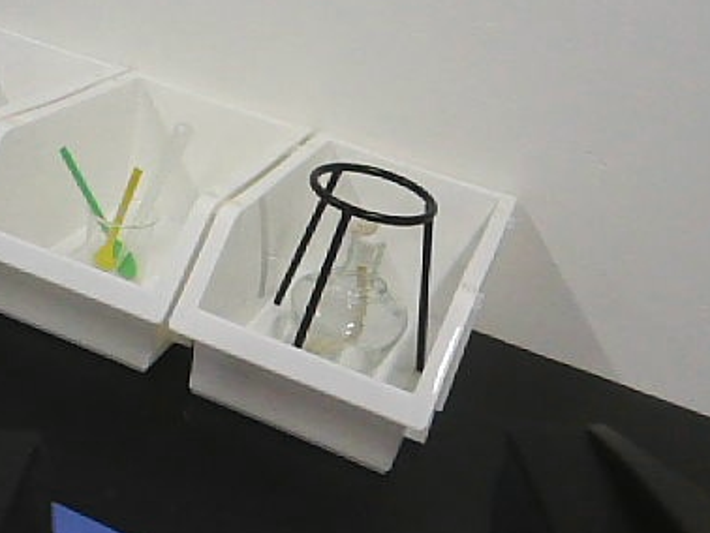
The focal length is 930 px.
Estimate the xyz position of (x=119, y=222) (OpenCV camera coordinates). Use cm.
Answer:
(-15.5, -2.9, 59.6)

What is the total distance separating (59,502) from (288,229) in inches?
10.36

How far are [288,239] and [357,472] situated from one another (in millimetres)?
187

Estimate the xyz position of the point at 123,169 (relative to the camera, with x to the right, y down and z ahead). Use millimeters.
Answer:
(-183, -76, 715)

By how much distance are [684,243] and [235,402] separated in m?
0.336

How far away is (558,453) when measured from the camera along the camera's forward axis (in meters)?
0.115

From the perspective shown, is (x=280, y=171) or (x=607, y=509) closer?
(x=607, y=509)

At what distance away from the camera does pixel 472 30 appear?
653 mm

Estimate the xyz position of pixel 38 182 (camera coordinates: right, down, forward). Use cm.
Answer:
(-21.4, -5.6, 61.0)

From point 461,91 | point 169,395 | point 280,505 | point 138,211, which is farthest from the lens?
point 138,211

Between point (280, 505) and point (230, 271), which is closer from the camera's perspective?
point (280, 505)

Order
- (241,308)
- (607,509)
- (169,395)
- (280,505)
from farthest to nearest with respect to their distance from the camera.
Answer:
(241,308)
(169,395)
(280,505)
(607,509)

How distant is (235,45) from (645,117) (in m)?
0.299

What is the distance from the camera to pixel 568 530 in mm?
101

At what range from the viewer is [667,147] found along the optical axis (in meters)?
0.649

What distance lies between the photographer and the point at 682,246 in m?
0.672

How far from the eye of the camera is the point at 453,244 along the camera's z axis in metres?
0.690

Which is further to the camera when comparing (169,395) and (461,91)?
(461,91)

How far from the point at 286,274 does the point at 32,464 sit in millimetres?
549

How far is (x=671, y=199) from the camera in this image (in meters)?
0.662

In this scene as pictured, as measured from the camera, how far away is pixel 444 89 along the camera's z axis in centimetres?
67.3

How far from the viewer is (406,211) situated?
0.610 meters

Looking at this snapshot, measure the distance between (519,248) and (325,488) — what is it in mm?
268
